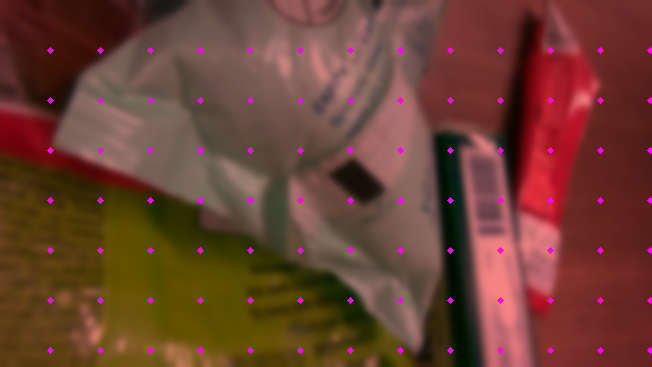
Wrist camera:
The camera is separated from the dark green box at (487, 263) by 112 millimetres.
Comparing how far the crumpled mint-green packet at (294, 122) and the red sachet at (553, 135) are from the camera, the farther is the red sachet.
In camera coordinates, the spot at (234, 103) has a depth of 63 millimetres.
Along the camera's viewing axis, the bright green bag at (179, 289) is 80 millimetres out.
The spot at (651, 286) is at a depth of 206 millimetres.
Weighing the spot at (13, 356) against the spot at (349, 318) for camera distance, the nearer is the spot at (13, 356).
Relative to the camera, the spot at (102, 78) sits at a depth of 63 millimetres.
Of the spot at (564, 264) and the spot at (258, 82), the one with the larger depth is the spot at (564, 264).
